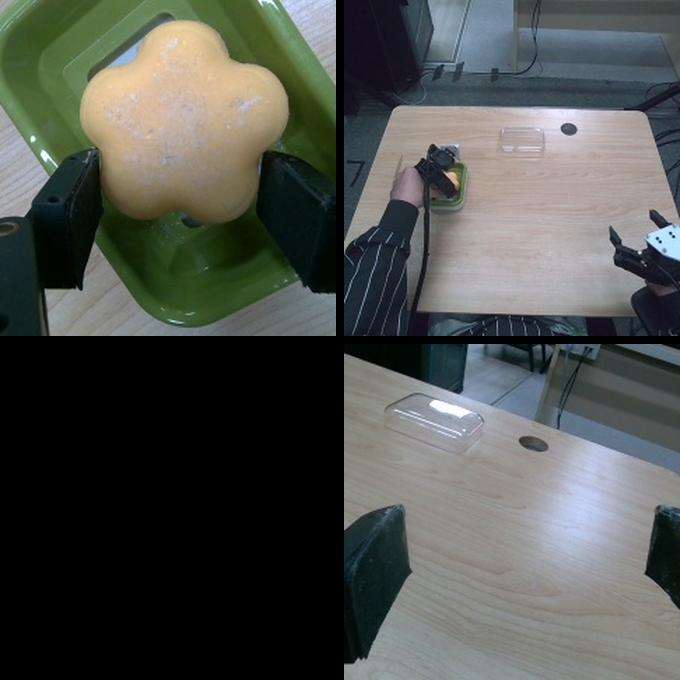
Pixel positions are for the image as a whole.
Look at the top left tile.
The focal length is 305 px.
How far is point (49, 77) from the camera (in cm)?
12.2
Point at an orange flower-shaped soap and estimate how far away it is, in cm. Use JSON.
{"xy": [182, 118], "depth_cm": 7.4}
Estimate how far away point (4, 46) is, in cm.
9.8
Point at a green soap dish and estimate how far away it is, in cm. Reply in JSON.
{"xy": [335, 140], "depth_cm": 9.6}
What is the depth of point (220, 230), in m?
0.128
